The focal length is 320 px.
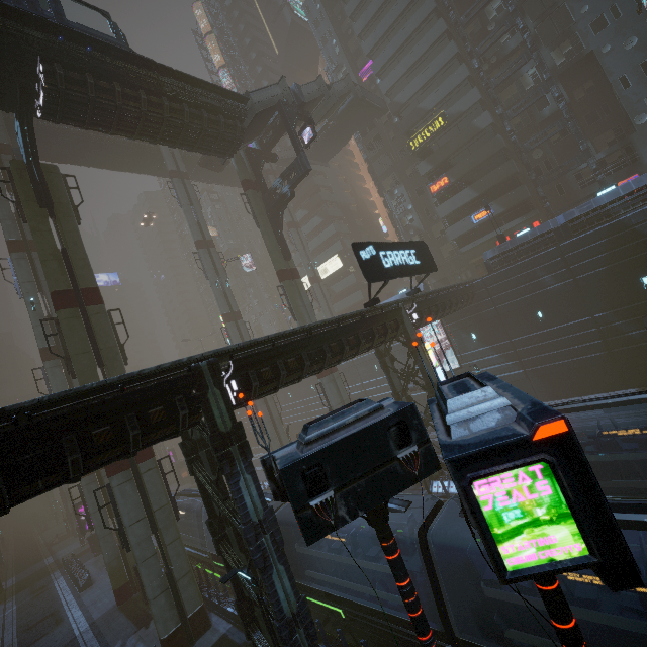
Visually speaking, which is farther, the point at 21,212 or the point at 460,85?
the point at 460,85

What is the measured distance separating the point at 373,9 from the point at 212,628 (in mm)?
61265

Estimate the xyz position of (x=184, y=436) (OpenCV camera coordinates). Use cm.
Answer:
(-526, 427, 1224)

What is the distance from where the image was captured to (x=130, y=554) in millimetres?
23578

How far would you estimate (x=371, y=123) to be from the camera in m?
45.5

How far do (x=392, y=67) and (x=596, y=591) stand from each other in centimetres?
5099

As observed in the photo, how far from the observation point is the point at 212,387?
36.0ft

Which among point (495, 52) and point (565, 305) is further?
point (495, 52)

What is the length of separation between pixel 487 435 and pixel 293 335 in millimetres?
11889

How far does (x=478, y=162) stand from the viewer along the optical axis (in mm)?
36188

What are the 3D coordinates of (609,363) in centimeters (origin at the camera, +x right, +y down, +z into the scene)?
(2179, 305, 2469)

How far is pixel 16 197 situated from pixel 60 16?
9254 mm

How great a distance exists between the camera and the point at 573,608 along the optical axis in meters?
7.11

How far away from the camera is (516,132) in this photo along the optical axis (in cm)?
3594

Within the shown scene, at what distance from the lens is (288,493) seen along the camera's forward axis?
5.00 meters

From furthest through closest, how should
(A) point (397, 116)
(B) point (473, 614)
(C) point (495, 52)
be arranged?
(A) point (397, 116), (C) point (495, 52), (B) point (473, 614)

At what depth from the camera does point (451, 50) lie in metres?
35.9

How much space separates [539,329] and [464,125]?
24.9 metres

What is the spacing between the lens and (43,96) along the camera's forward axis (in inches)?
640

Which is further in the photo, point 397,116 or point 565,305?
point 397,116

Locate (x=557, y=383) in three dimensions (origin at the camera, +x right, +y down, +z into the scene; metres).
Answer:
(19.65, 5.05, 27.16)

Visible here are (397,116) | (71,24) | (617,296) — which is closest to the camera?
(71,24)

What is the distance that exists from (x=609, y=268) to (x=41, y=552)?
246ft
